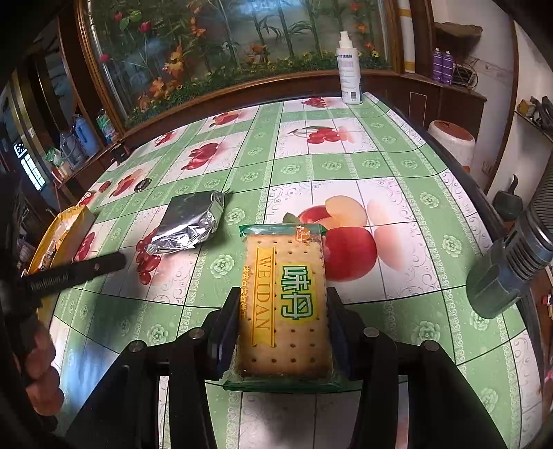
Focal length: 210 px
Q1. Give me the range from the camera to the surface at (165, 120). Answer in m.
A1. Looks like 1.004 m.

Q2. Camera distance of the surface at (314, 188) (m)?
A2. The surface at (314, 188) sits about 0.212 m away.

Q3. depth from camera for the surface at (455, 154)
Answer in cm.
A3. About 67.6 cm from the camera.

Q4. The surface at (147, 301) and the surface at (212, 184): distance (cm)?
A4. Somewhere around 16.3 cm.

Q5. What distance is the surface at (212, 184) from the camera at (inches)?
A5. It's roughly 10.1 in from the lens.

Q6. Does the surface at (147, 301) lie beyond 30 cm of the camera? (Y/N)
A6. N

